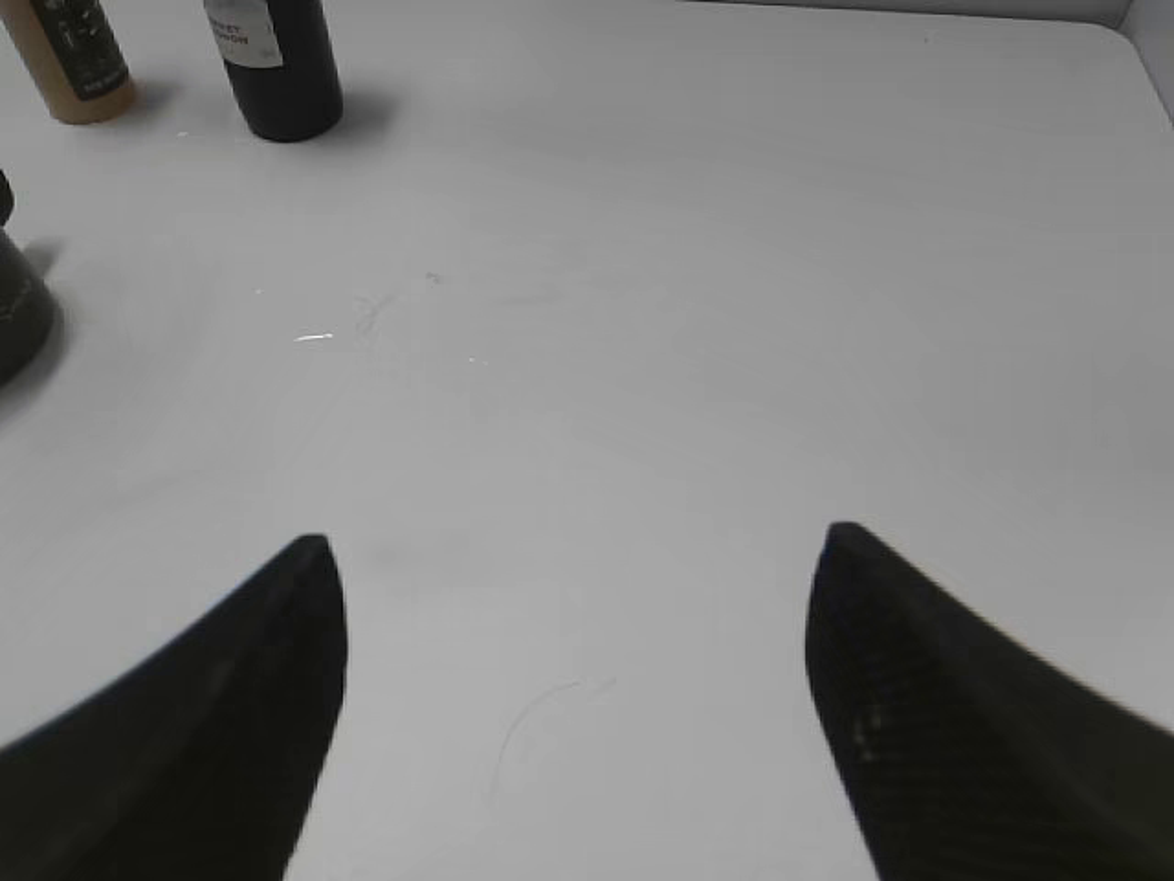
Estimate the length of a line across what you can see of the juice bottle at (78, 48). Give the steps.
Real size ≈ 5.2 cm
Edges: (29, 73), (113, 31)
Apparent size = sqrt((113 - 29)^2 + (73 - 31)^2) = 94 px
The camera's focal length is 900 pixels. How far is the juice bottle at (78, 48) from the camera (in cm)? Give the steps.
Distance from the camera = focal length * real size / apparent size = 900 * 5.2 / 94 = 49.8 cm
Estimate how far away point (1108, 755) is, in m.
0.071
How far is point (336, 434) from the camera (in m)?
0.394
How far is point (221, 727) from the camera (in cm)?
8.1
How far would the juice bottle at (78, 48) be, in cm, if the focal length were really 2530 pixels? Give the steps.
Distance from the camera = focal length * real size / apparent size = 2530 * 5.2 / 94 = 140.0 cm
